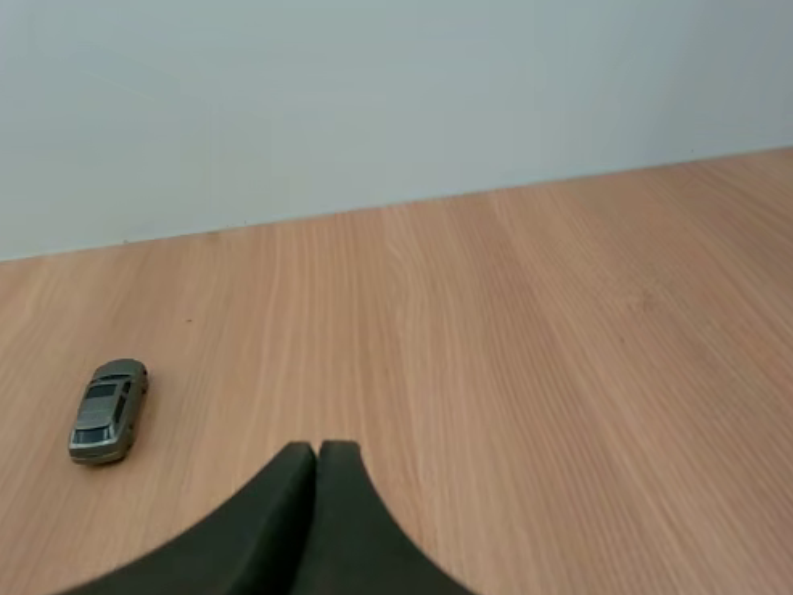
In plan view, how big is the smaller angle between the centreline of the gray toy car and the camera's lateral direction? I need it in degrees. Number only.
84
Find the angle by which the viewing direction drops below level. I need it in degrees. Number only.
35
